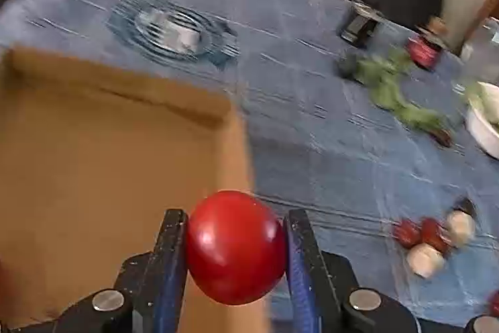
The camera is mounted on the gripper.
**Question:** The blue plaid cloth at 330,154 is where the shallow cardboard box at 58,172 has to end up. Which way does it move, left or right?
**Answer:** right

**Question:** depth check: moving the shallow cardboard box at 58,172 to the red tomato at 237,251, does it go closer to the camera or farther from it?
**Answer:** closer

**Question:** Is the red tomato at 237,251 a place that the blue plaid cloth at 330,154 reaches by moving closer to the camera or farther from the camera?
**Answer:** closer

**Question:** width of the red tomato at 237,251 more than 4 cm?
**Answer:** no

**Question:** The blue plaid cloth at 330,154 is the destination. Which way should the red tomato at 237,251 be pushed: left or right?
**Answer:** right

